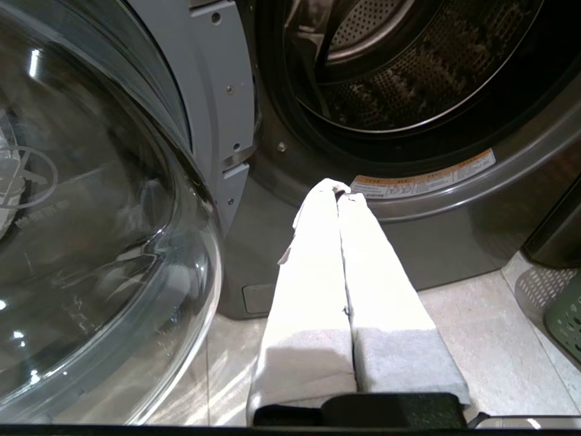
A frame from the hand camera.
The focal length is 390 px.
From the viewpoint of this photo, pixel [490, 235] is 75 cm away.
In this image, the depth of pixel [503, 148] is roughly 60 cm.
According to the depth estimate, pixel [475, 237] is 74 cm from the camera.
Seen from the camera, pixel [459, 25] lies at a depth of 71 cm.
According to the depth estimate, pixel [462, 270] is 83 cm from the camera.
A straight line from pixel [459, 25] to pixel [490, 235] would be 39 cm long.
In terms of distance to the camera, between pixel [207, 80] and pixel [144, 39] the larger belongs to pixel [207, 80].
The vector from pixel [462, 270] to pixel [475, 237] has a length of 12 cm.
